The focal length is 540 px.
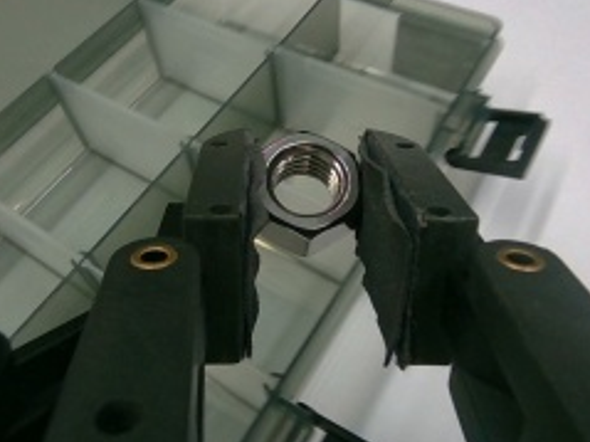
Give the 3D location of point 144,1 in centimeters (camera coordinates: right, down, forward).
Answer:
(-5.9, -8.6, 20.3)

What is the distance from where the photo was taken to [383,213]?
0.089 m

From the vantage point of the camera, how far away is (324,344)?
0.563 feet

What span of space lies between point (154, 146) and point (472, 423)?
14.0cm

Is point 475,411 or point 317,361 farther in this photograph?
point 317,361

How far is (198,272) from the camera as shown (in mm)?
71

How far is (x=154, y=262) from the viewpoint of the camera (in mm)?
74

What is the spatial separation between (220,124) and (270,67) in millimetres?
30

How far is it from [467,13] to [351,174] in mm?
129

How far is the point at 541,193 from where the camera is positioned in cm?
20.1

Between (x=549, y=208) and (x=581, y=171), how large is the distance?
0.075 ft

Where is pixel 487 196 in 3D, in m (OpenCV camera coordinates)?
(0.071, -0.009, 0.200)

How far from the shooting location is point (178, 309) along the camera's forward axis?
6.4 cm

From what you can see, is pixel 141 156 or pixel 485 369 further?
pixel 141 156

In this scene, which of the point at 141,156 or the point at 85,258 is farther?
the point at 141,156

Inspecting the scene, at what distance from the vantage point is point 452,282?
7.9cm

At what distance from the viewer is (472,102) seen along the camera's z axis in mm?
178
